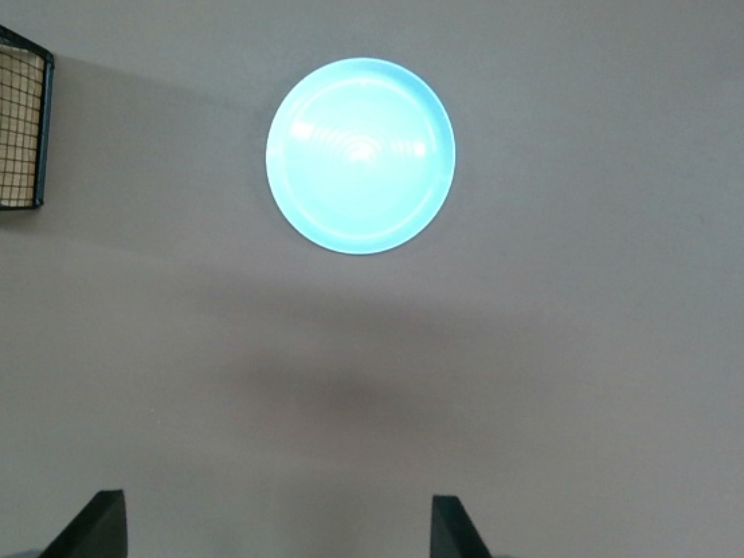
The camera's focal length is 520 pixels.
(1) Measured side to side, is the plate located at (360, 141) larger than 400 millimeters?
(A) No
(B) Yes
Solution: A
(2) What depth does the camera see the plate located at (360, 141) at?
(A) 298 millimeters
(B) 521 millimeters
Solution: B
